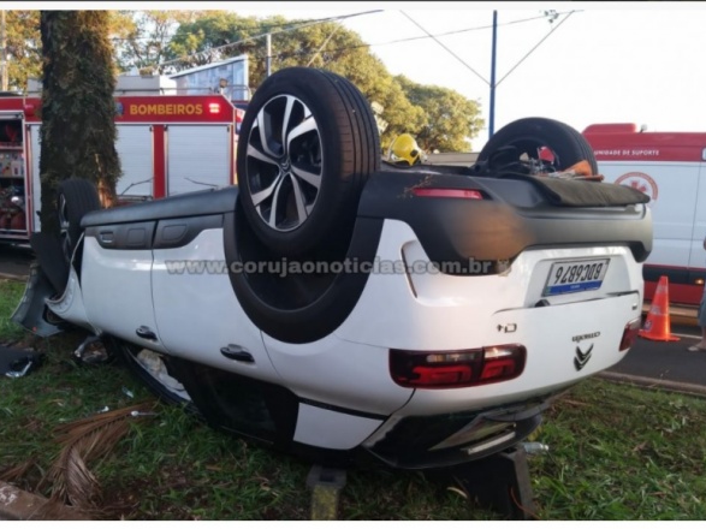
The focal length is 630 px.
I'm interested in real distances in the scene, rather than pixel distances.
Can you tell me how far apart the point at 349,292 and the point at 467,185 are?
0.56m

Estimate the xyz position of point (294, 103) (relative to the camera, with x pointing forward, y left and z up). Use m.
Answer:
(2.43, 0.23, 0.62)

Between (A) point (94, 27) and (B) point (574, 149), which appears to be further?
(A) point (94, 27)

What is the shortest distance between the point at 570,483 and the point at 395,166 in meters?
1.74

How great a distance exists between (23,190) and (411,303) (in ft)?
38.6

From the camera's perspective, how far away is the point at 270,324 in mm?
2468

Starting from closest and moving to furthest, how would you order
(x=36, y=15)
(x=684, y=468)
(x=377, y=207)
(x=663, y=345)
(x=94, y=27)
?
(x=377, y=207) < (x=684, y=468) < (x=94, y=27) < (x=663, y=345) < (x=36, y=15)

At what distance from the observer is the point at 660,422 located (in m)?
3.85

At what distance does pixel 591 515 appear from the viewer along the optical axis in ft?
9.22

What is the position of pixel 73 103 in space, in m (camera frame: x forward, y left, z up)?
(5.20, 2.33, 1.34)

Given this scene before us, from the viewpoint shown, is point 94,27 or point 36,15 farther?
point 36,15

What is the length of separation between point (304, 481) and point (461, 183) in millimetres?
1563

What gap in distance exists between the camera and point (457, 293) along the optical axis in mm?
2144

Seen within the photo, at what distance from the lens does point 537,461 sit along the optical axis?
3.22 m

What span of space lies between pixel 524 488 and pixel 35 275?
386 cm

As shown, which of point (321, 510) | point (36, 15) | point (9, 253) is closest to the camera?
point (321, 510)

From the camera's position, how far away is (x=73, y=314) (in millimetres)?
4031

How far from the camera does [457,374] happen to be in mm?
2168

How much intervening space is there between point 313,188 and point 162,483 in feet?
5.22

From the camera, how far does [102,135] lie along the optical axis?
534 cm

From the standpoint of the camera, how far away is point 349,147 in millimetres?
2225

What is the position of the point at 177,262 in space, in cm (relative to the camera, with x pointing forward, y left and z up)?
(289, 81, 1)

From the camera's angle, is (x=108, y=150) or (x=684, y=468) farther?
(x=108, y=150)
